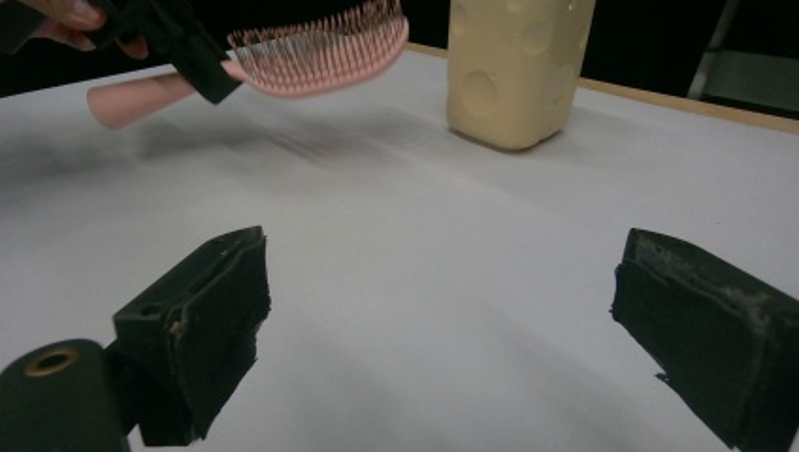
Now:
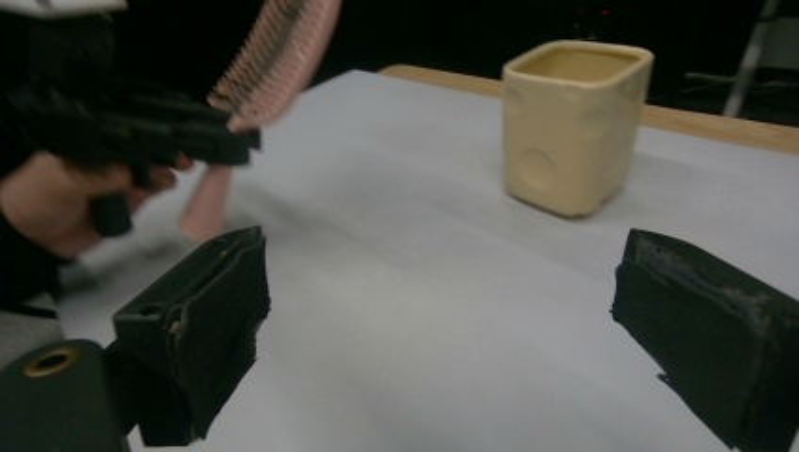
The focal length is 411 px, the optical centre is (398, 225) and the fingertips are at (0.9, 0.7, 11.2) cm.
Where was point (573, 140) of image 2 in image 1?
[515, 58]
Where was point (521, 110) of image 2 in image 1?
[466, 26]
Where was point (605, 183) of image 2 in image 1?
[545, 117]
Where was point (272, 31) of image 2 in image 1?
out of view
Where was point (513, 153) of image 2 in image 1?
[457, 77]
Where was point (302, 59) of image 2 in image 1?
out of view
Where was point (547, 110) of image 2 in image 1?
[491, 24]
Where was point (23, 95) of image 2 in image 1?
out of view
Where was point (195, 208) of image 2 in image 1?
[108, 91]
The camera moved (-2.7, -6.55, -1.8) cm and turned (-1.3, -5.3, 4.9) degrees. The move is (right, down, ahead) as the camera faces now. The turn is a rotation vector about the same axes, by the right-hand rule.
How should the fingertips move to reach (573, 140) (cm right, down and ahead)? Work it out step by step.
Same point in image 1: (515, 58)
Lens distortion: small
Without the rotation = (515, 58) rotated by (1.3, 5.3, -4.9) degrees = (543, 30)
Parallax in y = 30 − 140 = -110 px
Pixels from centre = 30 − 225 = -195 px
Depth = (focal length × move down − pixels from centre × move ahead) / parallax = (411 × (-6.55) − (-195) × (-1.8)) / (-110) = (-2692.05 − 351) / (-110) = -3043.05 / (-110) = 27.7 cm
Right of the camera = (x − centre x) × depth / focal length = (573 − 398) × 27.7 / 411 = 11.8 cm
Down from the camera = (y − centre y) × depth / focal length = (140 − 225) × 27.7 / 411 = -5.7 cm
Offset = (right, down, depth) − fingertips = (11.8, -5.7, 27.7) − (0.9, 0.7, 11.2) = (10.9, -6.4, 16.5) cm
Would the fingertips close on that exact spot? no
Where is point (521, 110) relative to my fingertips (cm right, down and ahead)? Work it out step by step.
Same point in image 1: (466, 26)
Lens distortion: small
Without the rotation = (466, 26) rotated by (1.3, 5.3, -4.9) degrees = (488, 4)
Parallax in y = 4 − 110 = -106 px
Pixels from centre = 4 − 225 = -221 px
Depth = (focal length × move down − pixels from centre × move ahead) / parallax = (411 × (-6.55) − (-221) × (-1.8)) / (-106) = (-2692.05 − 397.8) / (-106) = -3089.85 / (-106) = 29.1 cm
Right of the camera = (x − centre x) × depth / focal length = (521 − 398) × 29.1 / 411 = 8.7 cm
Down from the camera = (y − centre y) × depth / focal length = (110 − 225) × 29.1 / 411 = -8.1 cm
Offset = (right, down, depth) − fingertips = (8.7, -8.1, 29.1) − (0.9, 0.7, 11.2) = (7.8, -8.8, 17.9) cm
Would the fingertips close on that exact spot? no
